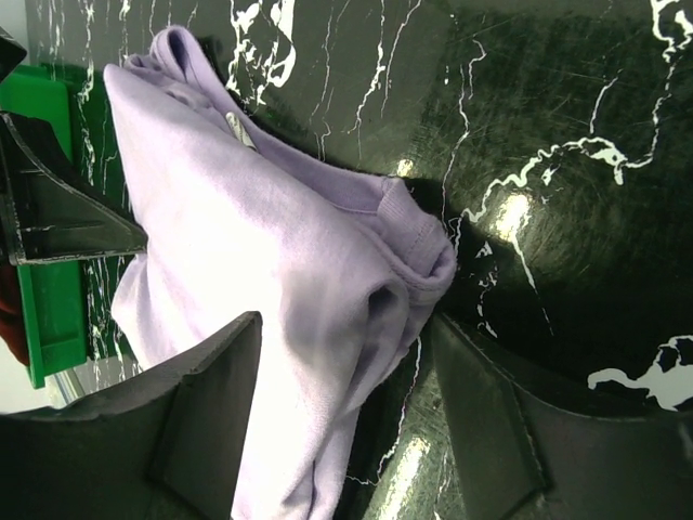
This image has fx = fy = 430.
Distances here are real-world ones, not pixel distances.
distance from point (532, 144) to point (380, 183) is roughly 0.055 metres
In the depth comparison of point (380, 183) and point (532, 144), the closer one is point (532, 144).
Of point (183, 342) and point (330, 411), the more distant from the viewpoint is point (183, 342).
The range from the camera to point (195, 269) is 0.222 metres.
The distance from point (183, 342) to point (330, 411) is 0.141 metres.
